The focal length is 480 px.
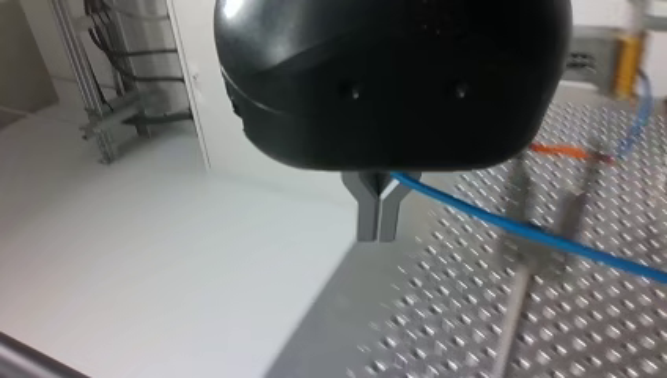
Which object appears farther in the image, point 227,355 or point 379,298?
point 227,355

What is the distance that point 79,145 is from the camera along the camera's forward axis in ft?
6.75

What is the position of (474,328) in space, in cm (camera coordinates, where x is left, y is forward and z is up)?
(-9.2, 32.3, -8.7)

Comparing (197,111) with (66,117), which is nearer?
(197,111)

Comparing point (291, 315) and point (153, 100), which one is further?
point (153, 100)

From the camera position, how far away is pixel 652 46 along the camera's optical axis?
0.96m

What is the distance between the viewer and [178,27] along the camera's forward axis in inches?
59.52

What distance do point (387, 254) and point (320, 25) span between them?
0.32 m

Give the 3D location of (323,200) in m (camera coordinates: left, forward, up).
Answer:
(0.050, 1.658, -0.004)

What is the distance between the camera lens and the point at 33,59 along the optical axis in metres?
2.25

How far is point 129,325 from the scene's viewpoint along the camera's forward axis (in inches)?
49.56

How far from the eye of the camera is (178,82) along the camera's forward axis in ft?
6.32

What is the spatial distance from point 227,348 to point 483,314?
97.8 cm

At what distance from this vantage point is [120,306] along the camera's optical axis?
4.307 ft

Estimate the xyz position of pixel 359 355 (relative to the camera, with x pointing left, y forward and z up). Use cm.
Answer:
(-1.4, 30.7, -10.0)

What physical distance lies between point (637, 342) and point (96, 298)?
1.36m

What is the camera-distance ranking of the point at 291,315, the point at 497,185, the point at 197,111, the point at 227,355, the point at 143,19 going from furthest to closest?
the point at 143,19, the point at 197,111, the point at 291,315, the point at 227,355, the point at 497,185

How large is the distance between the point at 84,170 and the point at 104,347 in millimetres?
928

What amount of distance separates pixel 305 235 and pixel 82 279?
2.180 feet

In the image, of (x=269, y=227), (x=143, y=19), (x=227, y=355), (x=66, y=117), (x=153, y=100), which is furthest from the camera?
(x=66, y=117)

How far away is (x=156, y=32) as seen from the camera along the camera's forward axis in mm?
1833

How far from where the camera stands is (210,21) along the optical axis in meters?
1.45

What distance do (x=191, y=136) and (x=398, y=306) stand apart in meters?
1.91
